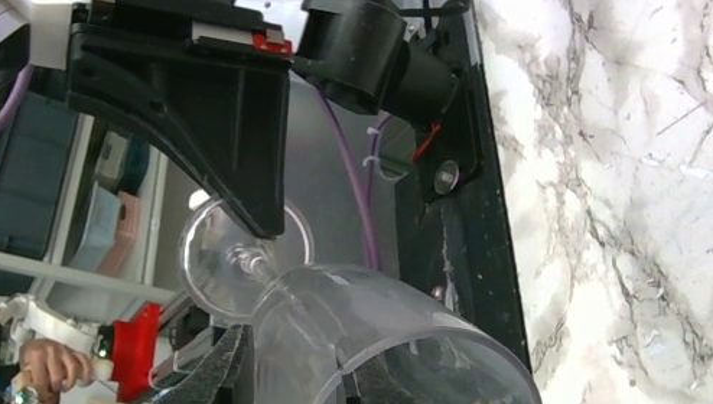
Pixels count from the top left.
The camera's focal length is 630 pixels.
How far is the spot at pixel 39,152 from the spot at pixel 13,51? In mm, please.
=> The distance is about 2052 millimetres.
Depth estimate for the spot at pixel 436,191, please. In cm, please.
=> Close to 55.6 centimetres.
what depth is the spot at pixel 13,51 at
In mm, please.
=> 275 millimetres.
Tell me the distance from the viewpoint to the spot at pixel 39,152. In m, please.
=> I'd say 2.101 metres.
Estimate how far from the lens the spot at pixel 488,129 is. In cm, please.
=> I'd say 53.2 centimetres.
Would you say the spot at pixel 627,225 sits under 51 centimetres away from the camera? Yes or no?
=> Yes.
